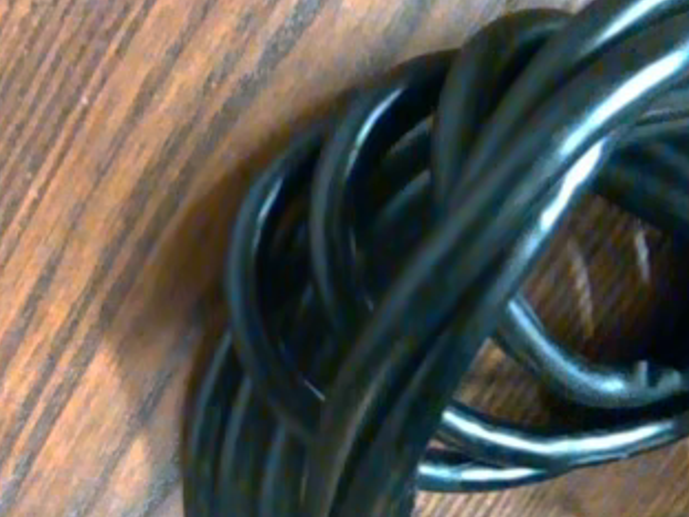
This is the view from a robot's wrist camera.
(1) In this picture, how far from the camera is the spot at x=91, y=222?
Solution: 92 millimetres
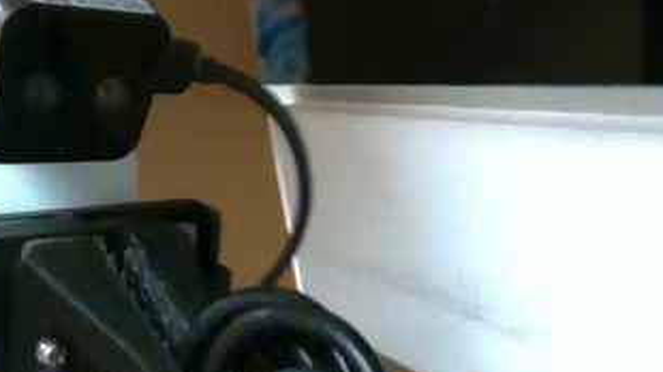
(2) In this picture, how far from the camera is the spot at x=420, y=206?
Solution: 911 millimetres
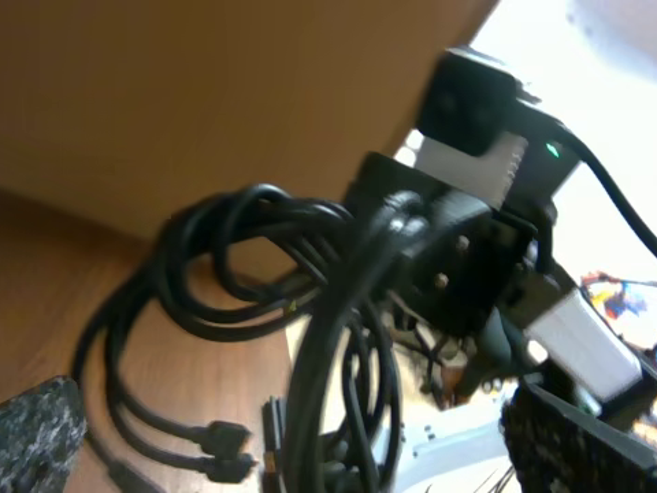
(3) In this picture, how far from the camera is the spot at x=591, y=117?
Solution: 2789 millimetres
